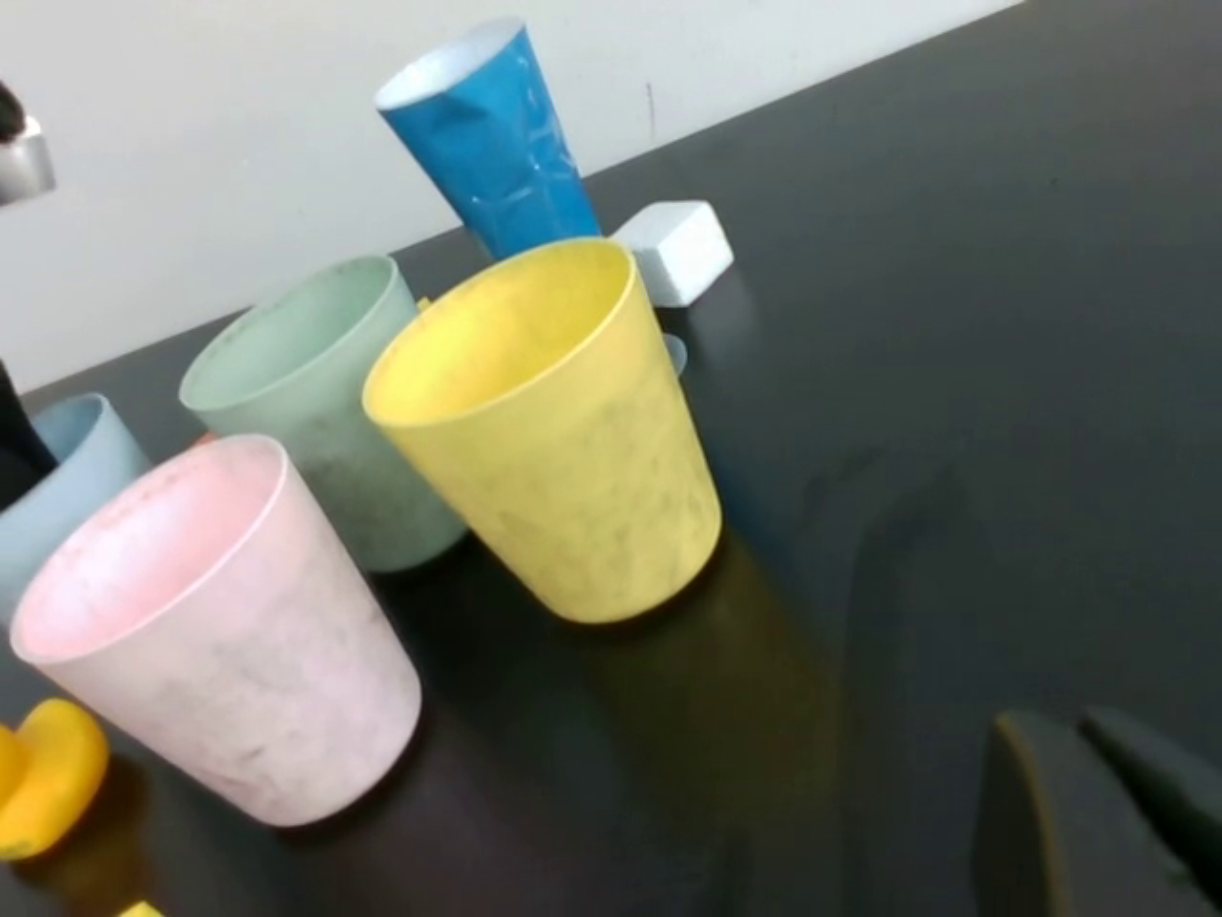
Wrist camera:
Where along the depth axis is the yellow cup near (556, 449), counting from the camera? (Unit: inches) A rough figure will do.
Approx. 11 in.

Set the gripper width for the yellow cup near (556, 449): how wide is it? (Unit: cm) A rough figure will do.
Approx. 7 cm.

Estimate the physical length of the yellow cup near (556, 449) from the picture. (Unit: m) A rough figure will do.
Approx. 0.11 m.

